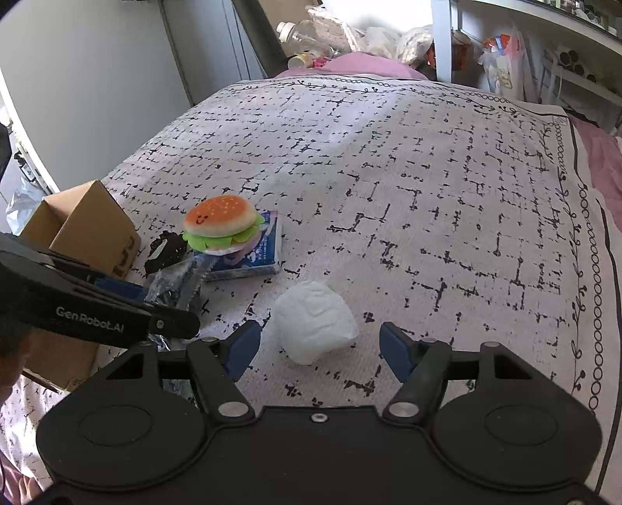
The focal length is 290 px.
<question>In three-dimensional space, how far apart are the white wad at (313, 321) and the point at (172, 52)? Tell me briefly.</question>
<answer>178.0 cm</answer>
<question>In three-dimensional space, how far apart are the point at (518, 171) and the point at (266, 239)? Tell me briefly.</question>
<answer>28.2 cm</answer>
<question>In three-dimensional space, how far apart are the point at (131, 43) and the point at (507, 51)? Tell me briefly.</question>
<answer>161.8 cm</answer>
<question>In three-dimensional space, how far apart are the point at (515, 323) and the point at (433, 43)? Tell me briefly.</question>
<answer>68.9 cm</answer>
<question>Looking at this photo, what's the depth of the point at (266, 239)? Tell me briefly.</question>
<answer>I'd estimate 21.7 cm.</answer>
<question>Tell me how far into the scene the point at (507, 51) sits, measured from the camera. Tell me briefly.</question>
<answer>53.1 cm.</answer>
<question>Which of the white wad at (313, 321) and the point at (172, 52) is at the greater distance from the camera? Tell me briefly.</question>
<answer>I'd go with the point at (172, 52).</answer>
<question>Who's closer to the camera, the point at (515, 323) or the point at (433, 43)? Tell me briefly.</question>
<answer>I'd say the point at (515, 323).</answer>
